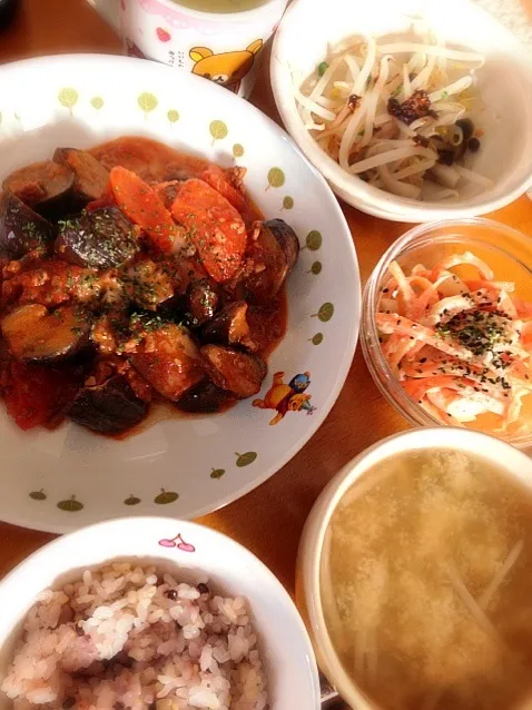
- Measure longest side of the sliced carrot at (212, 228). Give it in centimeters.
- 5.1 cm
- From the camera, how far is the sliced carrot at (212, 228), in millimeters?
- 502 mm
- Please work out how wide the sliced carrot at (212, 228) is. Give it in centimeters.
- 2.6 cm
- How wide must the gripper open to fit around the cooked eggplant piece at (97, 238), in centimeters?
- 2.7 cm
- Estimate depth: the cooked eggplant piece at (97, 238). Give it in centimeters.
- 47.5 cm
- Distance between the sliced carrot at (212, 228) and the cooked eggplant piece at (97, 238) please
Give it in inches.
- 2.3 in
